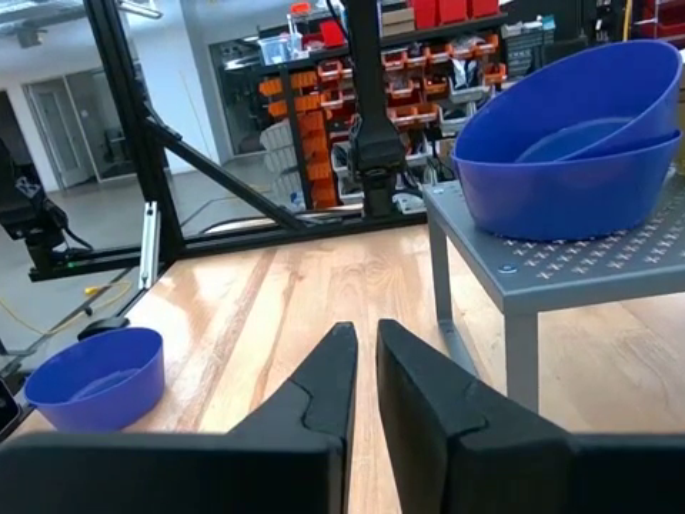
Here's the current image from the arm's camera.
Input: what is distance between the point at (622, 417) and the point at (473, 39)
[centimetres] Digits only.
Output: 217.1
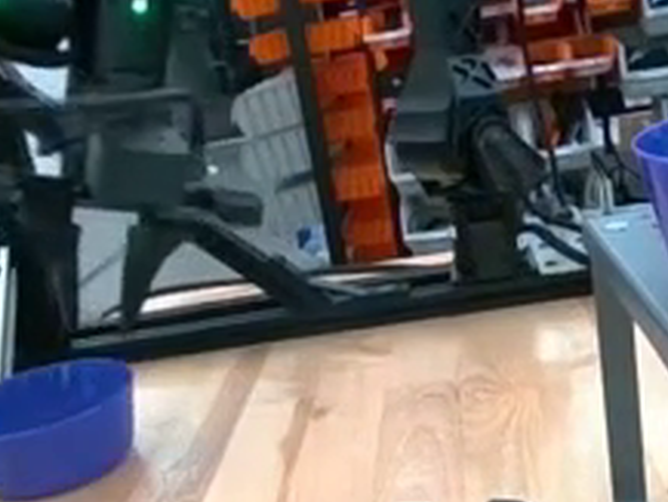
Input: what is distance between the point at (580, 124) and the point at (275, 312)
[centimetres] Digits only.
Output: 181.8
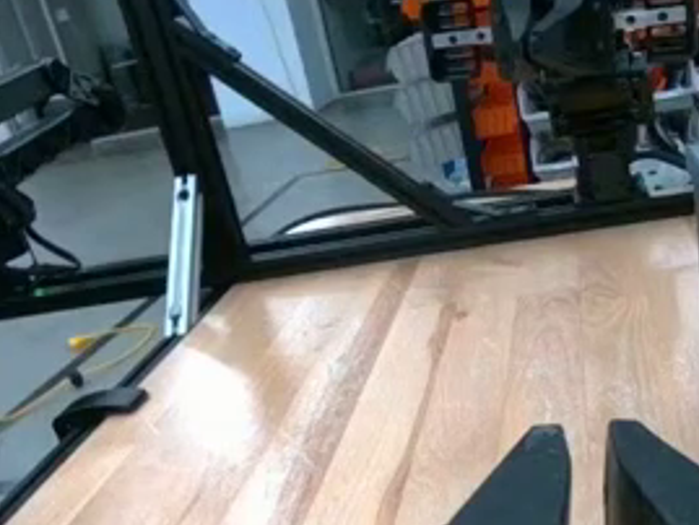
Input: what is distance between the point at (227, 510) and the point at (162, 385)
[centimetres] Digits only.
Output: 19.8
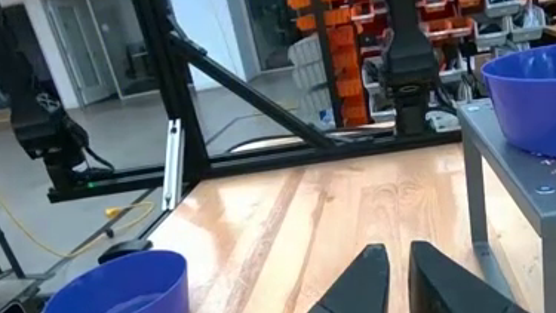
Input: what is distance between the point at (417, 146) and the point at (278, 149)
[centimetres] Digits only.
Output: 24.0
